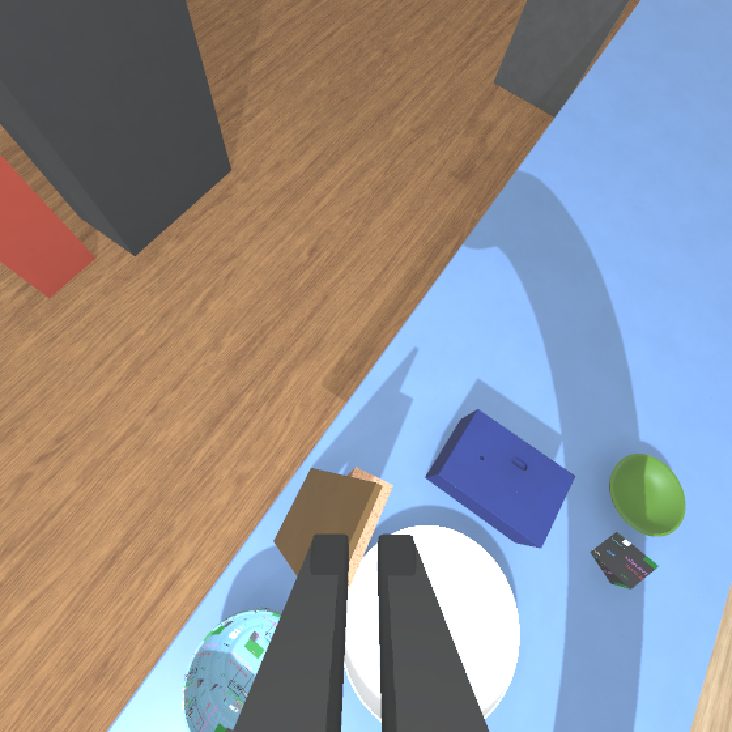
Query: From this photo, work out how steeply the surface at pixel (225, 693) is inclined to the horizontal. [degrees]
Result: 44 degrees.
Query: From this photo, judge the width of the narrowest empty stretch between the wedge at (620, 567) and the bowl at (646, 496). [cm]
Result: 1.7 cm.
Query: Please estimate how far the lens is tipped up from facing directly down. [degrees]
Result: 20 degrees.
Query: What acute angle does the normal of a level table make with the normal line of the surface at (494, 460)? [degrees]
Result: 0 degrees.
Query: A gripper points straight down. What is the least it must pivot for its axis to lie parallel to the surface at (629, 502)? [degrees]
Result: 88 degrees.
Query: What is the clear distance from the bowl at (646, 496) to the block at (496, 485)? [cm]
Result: 6.6 cm.
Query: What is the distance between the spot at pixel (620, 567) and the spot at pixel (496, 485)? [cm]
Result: 18.4 cm.
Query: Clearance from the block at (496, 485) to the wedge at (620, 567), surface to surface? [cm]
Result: 8.2 cm.
